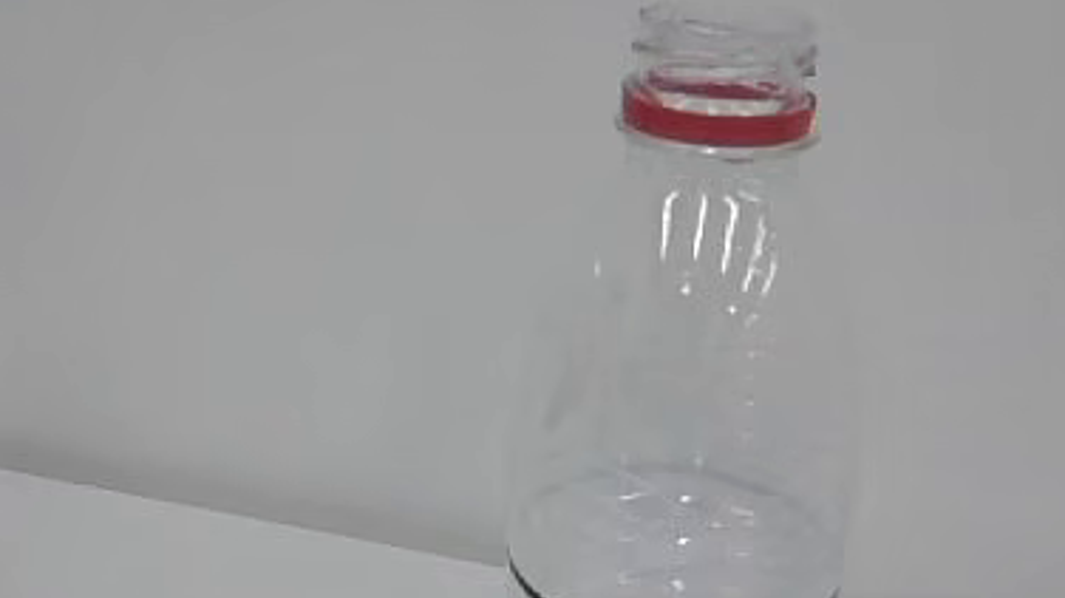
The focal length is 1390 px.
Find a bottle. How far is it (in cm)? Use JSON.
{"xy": [681, 443], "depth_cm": 23.3}
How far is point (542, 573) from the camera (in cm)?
24.7
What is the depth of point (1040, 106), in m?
0.392
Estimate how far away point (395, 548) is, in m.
0.498
